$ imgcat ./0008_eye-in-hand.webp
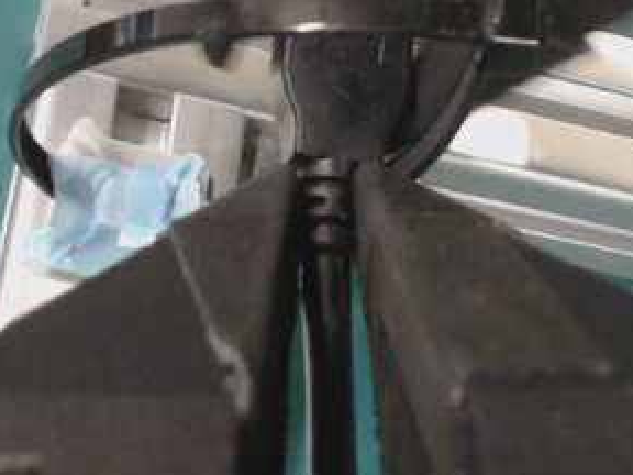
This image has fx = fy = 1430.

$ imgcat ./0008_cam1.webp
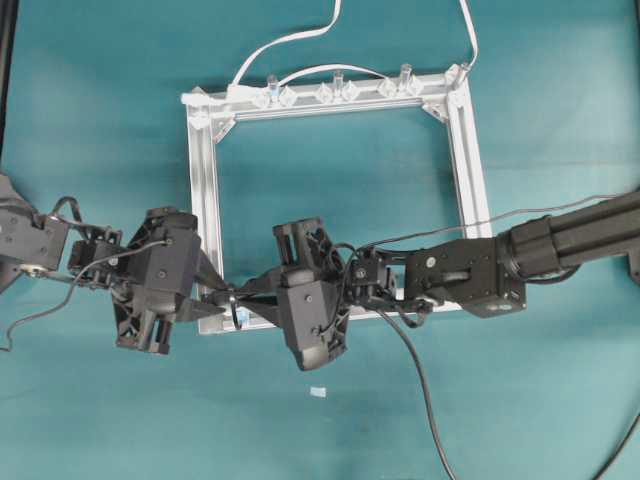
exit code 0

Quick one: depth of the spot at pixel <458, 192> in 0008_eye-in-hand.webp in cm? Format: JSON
{"result_cm": 21.4}
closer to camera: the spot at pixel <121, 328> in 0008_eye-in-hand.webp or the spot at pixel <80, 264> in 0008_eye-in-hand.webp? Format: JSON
{"result": "spot at pixel <121, 328> in 0008_eye-in-hand.webp"}
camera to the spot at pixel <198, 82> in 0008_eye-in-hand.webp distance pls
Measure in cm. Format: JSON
{"result_cm": 19.3}
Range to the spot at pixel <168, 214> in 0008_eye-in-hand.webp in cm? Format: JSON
{"result_cm": 18.0}
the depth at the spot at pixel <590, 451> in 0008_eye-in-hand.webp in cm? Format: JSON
{"result_cm": 8.0}
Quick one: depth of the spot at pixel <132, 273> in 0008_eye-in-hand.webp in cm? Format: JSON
{"result_cm": 11.2}
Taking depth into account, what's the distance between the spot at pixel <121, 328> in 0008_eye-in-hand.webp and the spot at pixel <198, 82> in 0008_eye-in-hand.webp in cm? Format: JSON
{"result_cm": 9.9}
